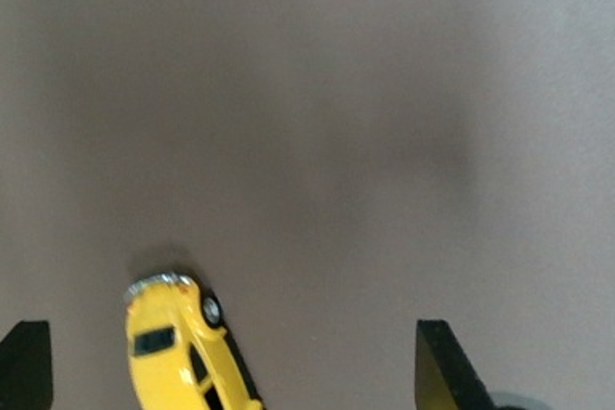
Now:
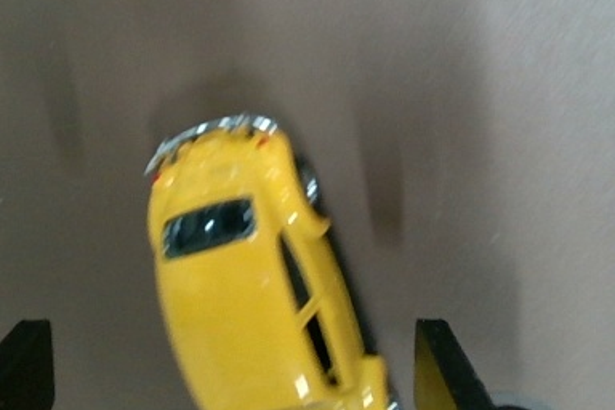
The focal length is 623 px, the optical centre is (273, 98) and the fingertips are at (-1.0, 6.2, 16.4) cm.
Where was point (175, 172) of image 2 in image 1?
[139, 305]
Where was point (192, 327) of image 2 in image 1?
[148, 394]
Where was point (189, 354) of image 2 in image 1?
[148, 407]
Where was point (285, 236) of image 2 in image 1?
[193, 345]
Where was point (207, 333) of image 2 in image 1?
[155, 398]
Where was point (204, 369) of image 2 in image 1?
out of view
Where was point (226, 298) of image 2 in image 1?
[163, 380]
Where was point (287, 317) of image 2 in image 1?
[193, 389]
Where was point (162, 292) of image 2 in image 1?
[133, 373]
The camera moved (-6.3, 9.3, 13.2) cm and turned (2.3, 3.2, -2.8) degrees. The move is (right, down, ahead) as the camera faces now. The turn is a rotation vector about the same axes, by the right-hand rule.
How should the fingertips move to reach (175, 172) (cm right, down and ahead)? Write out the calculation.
In image 1: (139, 305)
Lens distortion: small
Corrected for the turn = (139, 305) rotated by (-2.3, -3.2, 2.8) degrees = (89, 328)
Parallax in y = 328 − 172 = 156 px
Pixels from centre = 328 − 98 = 230 px
Depth = (focal length × move down − pixels from centre × move ahead) ÷ parallax = (623 × 9.3 − 230 × 13.2) ÷ 156 = (5793.9 − 3036) ÷ 156 = 2757.9 ÷ 156 = 17.7 cm
Right of the camera = (x − centre x) × depth ÷ focal length = (175 − 273) × 17.7 ÷ 623 = -2.8 cm
Down from the camera = (y − centre y) × depth ÷ focal length = (172 − 98) × 17.7 ÷ 623 = 2.1 cm
From the fingertips = (right, down, depth) − fingertips = (-2.8, 2.1, 17.7) − (-1.0, 6.2, 16.4) = (-1.8, -4.1, 1.3) cm
Between the fingers? no
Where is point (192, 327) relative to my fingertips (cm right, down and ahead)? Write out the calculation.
In image 1: (148, 394)
Lens distortion: small
Corrected for the turn = (148, 394) rotated by (-2.3, -3.2, 2.8) degrees = (93, 422)
Parallax in x = 93 − 192 = -99 px
Pixels from centre = 93 − 273 = -180 px
Depth = (focal length × move right − pixels from centre × move ahead) ÷ parallax = (623 × (-6.3) − (-180) × 13.2) ÷ (-99) = (-3924.9 − (-2376)) ÷ (-99) = -1548.9 ÷ (-99) = 15.6 cm
Right of the camera = (x − centre x) × depth ÷ focal length = (192 − 273) × 15.6 ÷ 623 = -2.0 cm
Down from the camera = (y − centre y) × depth ÷ focal length = (327 − 98) × 15.6 ÷ 623 = 5.7 cm
From the fingertips = (right, down, depth) − fingertips = (-2.0, 5.7, 15.6) − (-1.0, 6.2, 16.4) = (-1.0, -0.5, -0.8) cm
Between the fingers? yes
